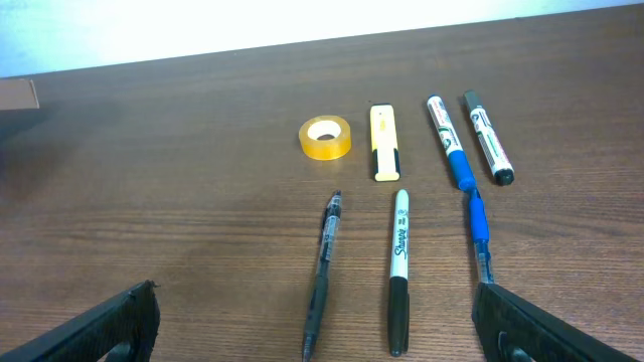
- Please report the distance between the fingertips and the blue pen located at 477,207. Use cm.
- 20.7 cm
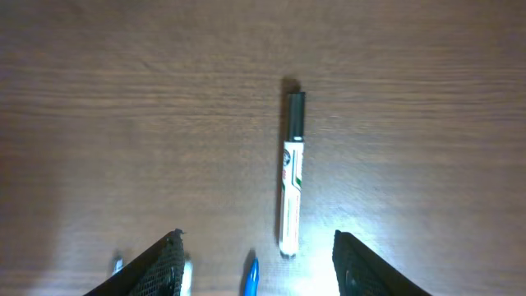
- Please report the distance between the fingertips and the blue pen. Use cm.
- 16.0 cm
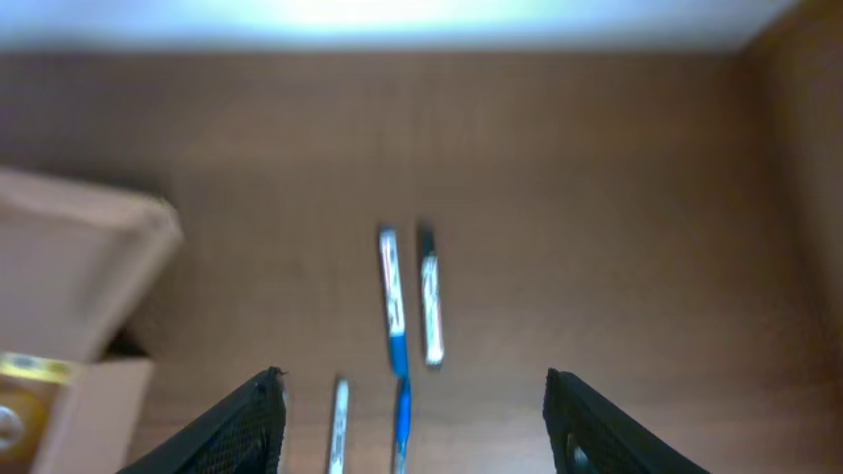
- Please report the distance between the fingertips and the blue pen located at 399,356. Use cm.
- 31.7 cm
